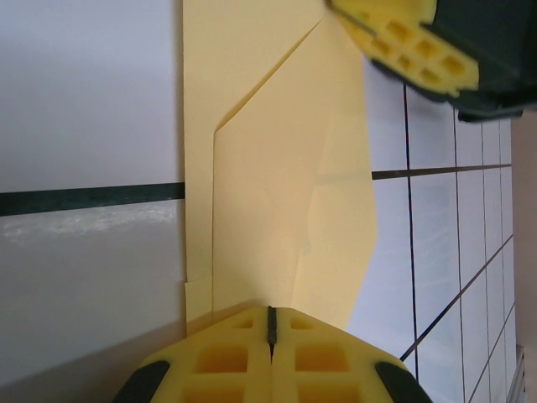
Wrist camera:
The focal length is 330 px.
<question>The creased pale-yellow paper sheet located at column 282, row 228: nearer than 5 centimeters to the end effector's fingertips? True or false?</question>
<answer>true</answer>
